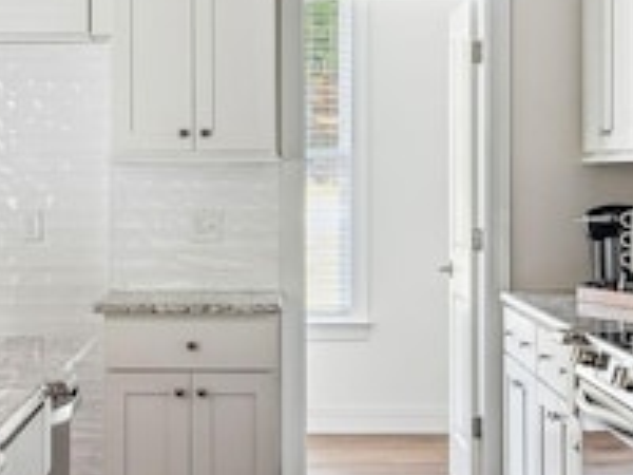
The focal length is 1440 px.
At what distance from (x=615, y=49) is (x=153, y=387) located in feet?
6.44

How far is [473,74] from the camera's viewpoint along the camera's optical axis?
18.4ft

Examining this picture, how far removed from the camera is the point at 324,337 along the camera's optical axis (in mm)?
7645

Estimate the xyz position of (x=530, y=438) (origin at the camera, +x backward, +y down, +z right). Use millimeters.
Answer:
(-4891, 670, 712)

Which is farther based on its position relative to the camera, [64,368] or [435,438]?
[435,438]

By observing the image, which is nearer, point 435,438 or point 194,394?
point 194,394

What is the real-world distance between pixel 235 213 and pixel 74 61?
2.85ft

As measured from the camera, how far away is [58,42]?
5.35 metres

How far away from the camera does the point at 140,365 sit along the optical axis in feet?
16.4

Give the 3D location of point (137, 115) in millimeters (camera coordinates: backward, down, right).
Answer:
(-5129, -438, -644)

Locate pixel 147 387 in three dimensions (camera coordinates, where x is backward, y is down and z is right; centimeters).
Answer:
(-502, 52, -59)

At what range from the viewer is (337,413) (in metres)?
7.66

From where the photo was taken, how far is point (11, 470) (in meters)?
2.63

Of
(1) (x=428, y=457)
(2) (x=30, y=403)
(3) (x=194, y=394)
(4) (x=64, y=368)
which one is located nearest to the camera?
(2) (x=30, y=403)

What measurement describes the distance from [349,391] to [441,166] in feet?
4.22

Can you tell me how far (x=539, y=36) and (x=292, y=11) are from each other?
942mm

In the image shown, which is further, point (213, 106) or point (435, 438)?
point (435, 438)

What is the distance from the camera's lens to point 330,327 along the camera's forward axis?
25.1ft

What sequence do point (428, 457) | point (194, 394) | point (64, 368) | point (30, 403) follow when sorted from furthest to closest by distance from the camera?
point (428, 457) > point (194, 394) > point (64, 368) > point (30, 403)

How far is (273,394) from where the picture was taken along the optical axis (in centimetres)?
504

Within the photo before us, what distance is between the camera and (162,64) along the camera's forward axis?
16.8 ft

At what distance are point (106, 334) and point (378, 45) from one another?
3128 mm

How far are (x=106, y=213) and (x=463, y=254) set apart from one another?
1436 mm
